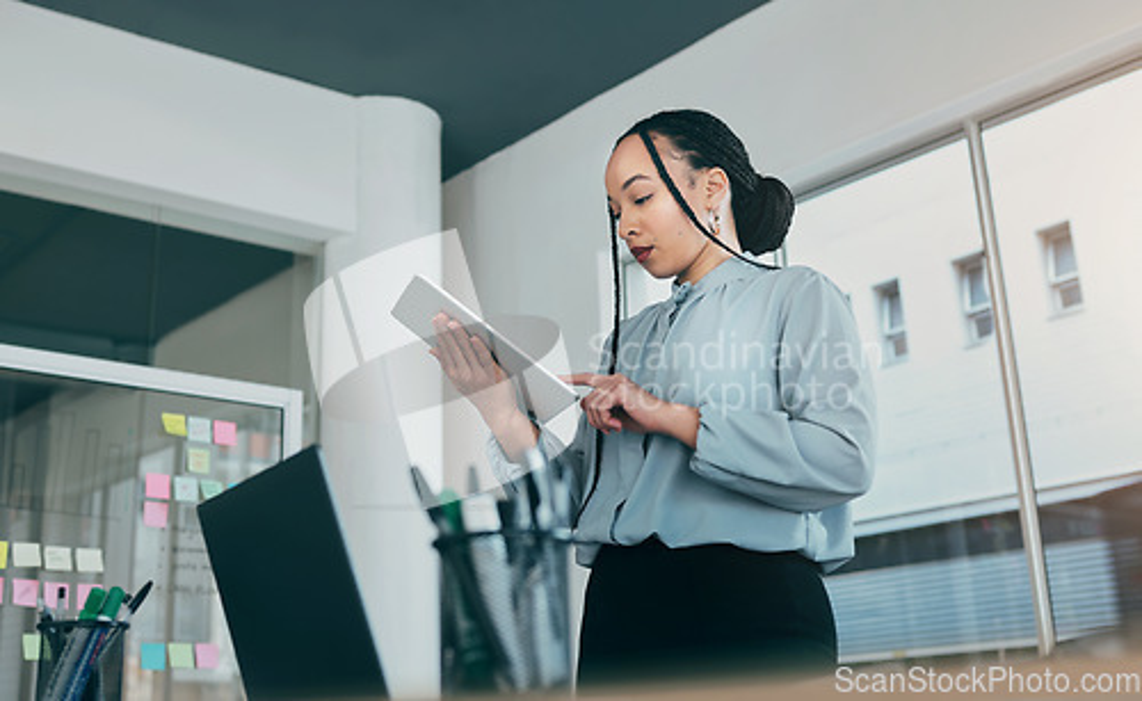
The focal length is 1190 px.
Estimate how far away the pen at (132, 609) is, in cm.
159.3
